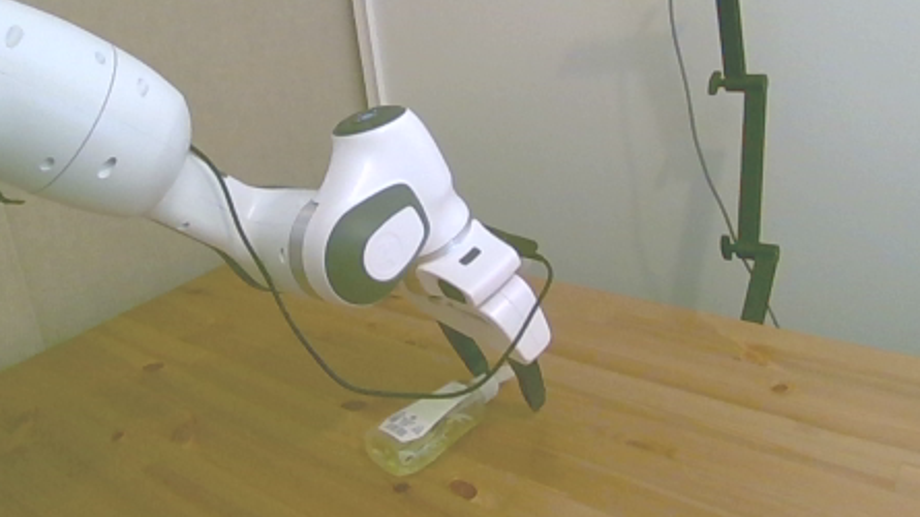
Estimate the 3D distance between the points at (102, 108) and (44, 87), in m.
0.038
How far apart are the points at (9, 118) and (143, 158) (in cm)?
8.3
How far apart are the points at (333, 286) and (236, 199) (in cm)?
12.6
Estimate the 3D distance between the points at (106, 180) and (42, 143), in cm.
4.7
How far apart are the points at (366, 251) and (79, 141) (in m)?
0.243
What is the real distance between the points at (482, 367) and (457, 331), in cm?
5.7
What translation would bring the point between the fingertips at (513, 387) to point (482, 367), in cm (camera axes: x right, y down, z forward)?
-3.1, -1.4, 2.6
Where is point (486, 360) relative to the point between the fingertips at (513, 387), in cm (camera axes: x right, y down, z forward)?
-2.6, -2.1, 2.8
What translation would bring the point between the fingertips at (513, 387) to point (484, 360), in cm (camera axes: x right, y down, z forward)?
-2.8, -2.1, 2.7
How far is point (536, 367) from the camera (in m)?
0.795
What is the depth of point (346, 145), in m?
0.698
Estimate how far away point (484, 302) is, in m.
0.720
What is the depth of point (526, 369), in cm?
78.6
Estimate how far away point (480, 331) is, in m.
0.778
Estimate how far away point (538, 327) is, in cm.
73.2
